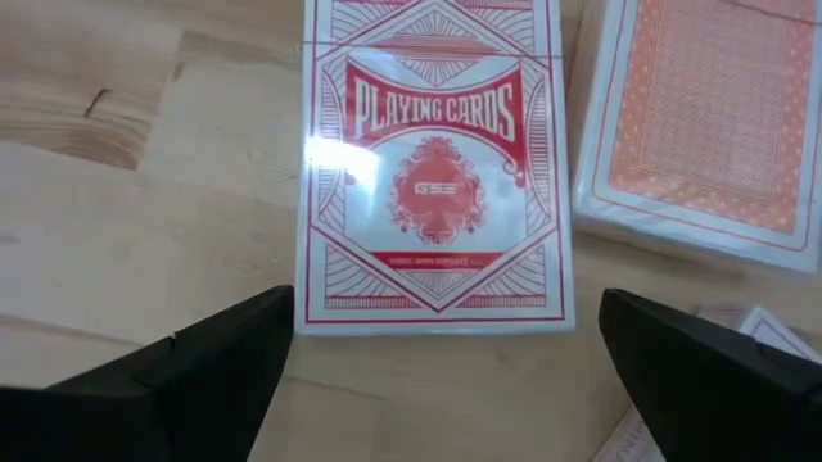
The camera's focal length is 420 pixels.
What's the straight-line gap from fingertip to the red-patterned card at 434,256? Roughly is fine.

Around 0.02 meters

